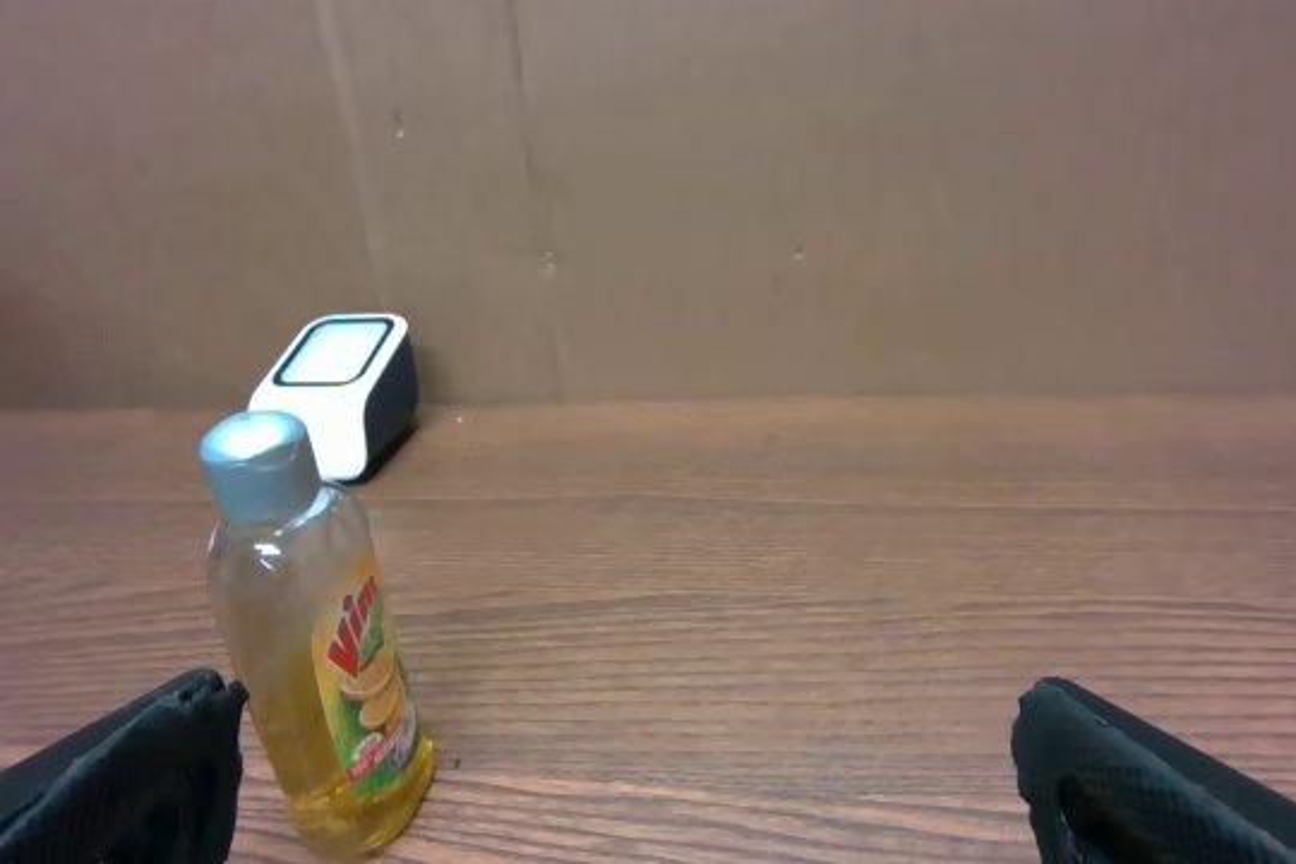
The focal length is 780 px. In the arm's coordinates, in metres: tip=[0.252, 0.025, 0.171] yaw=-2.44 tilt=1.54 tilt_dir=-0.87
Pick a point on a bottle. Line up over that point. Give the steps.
Bottle: pixel (298, 598)
Where the gripper would land: below the image
Offset right in the image ≈ -0.116 m
Offset up in the image ≈ 0.126 m
Image right, in the arm's axes = (cos(yaw), sin(yaw)) = (cos(-2.44), sin(-2.44)) = (-0.764, -0.645)
Image up, in the arm's axes = (-sin(yaw), cos(yaw)) = (0.645, -0.764)
Move = offset right × image right + offset up × image up = -0.116 × (-0.764, -0.645) + 0.126 × (0.645, -0.764) = (0.170, -0.021) m
Goal = tip + move = (0.252, 0.025) + (0.170, -0.021) = (0.422, 0.004) m
Distance to move = √(0.170² + (-0.021)²) = 0.171 m
Already lined up (within 0.02 m)? 0.171 ≥ 0.02, so no
